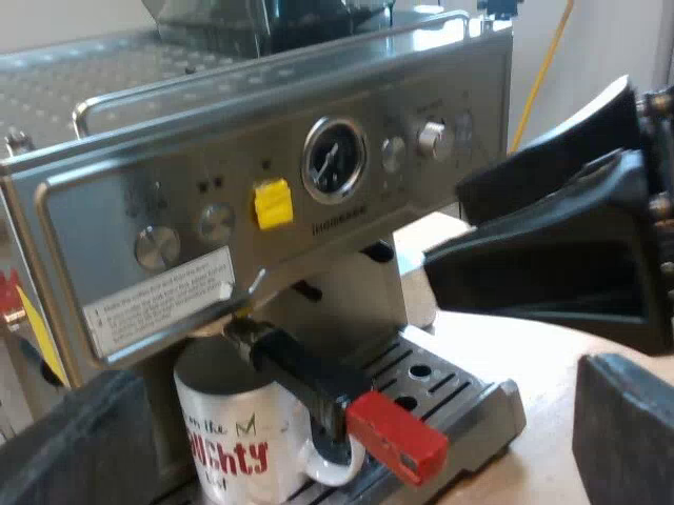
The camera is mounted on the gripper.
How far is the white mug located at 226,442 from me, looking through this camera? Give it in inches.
The white mug located at 226,442 sits about 15.5 inches away.
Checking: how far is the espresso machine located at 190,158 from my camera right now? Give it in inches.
Around 10.6 inches.
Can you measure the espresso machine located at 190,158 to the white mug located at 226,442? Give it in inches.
Looks like 7.7 inches.
